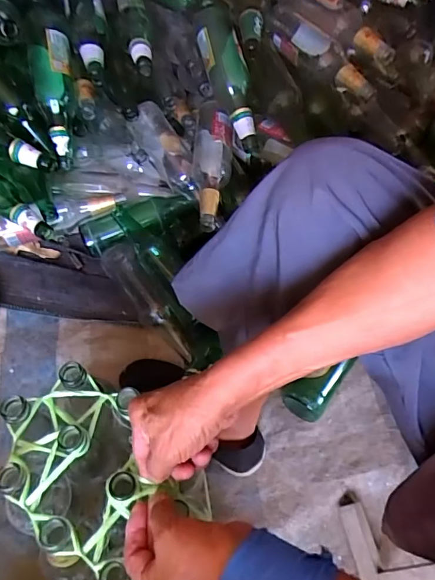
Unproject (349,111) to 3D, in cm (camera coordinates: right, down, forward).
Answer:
(22.4, -30.3, 74.6)

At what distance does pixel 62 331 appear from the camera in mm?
761

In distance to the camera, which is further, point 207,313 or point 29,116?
point 29,116

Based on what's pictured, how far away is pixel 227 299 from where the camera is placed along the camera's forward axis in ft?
1.671

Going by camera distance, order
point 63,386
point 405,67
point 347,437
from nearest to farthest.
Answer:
point 63,386
point 347,437
point 405,67

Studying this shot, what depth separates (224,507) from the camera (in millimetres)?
642

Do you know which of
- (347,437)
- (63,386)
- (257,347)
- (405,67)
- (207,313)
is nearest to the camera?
(257,347)

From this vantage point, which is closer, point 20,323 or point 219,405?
point 219,405

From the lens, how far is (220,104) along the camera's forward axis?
2.508 ft

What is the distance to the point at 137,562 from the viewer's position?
0.371m

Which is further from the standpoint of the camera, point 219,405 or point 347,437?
point 347,437

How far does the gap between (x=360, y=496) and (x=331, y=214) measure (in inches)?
19.52

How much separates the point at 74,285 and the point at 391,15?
0.727 metres

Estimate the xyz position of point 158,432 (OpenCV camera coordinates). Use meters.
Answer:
(-0.050, 0.120, 0.370)

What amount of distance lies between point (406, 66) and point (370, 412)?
2.058 ft

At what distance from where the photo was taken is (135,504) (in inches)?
16.01

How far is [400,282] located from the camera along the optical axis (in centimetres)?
30.4

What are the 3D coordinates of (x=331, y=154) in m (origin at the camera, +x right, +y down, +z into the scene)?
(0.093, -0.110, 0.356)

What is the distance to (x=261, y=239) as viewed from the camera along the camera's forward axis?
41.9 cm

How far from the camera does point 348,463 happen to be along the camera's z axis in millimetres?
680

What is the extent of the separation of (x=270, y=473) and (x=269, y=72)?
63.9cm

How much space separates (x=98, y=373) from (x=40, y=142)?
40.1 cm

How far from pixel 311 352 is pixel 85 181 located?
25.63 inches
